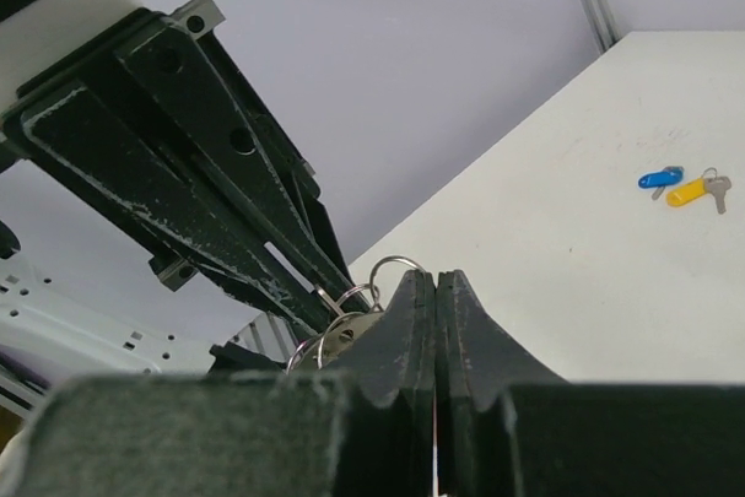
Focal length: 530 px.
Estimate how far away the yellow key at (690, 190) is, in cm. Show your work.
Physical span ≈ 4.1 cm
Endpoints: (667, 203), (703, 184)
Span in pixels = sqrt((703 - 667)^2 + (203 - 184)^2) = 41 px
Distance = focal length * physical span / span in pixels = 530 * 4.1 / 41 = 53.0 cm
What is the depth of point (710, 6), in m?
0.749
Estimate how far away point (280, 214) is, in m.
0.181
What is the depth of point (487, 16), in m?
0.832
